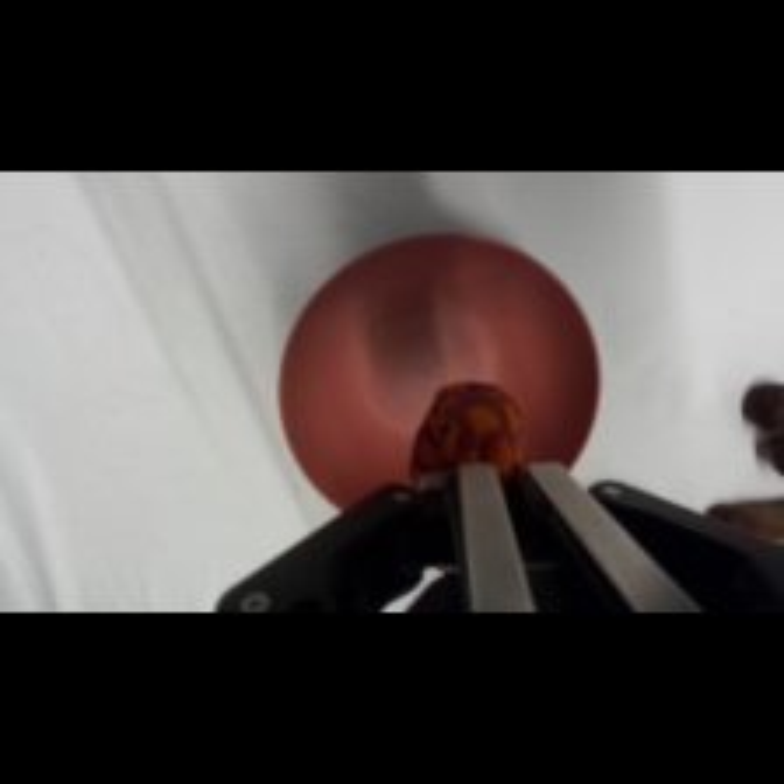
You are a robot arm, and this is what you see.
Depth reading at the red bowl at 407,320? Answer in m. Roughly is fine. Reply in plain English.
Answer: The depth is 0.27 metres.
